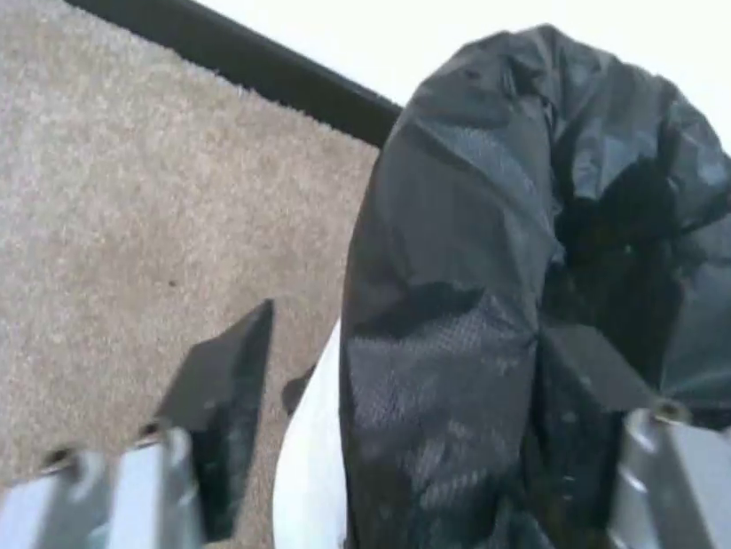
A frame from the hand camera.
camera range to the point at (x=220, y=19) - 0.45 m
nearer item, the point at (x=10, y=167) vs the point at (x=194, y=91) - the point at (x=10, y=167)
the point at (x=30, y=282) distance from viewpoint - 0.35 m
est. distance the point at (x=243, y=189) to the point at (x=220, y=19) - 0.14 m
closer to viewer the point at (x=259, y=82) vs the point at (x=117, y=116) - the point at (x=117, y=116)
